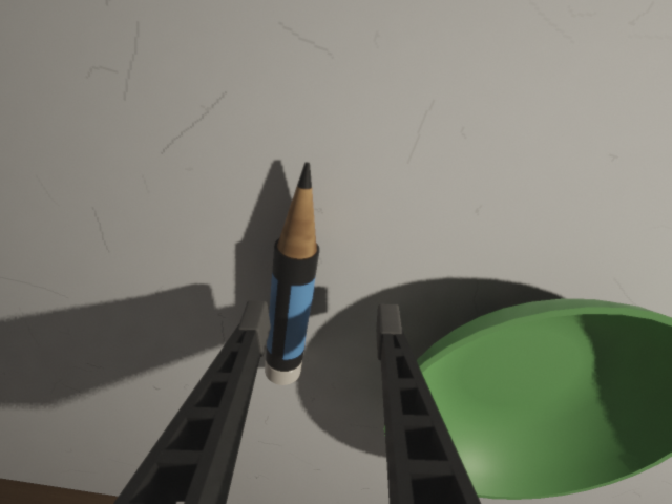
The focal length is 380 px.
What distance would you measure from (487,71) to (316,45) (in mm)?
52

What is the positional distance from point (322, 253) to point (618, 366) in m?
0.147

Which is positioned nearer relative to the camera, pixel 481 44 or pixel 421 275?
pixel 481 44

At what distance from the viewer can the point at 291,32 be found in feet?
0.363

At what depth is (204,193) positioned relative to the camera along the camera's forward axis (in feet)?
0.460

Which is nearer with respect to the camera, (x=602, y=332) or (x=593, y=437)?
(x=602, y=332)

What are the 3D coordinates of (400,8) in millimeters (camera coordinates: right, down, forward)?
(18, -68, 107)

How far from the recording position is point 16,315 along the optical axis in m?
0.178

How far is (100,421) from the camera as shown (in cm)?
22.6

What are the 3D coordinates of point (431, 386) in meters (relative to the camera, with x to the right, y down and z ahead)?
(0.047, 0.066, 0.187)

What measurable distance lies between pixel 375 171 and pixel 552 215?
6.9 centimetres

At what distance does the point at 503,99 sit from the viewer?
0.119 meters

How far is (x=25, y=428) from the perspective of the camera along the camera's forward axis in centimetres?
23.2

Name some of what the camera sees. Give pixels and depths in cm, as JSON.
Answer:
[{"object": "marker", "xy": [292, 286], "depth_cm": 14.2}, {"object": "bowl", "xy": [555, 396], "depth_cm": 19.4}]

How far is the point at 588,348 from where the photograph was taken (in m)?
0.174

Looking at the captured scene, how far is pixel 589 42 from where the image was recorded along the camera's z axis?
11.0 cm

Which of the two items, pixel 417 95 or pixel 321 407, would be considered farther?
pixel 321 407

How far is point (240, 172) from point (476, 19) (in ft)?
0.285
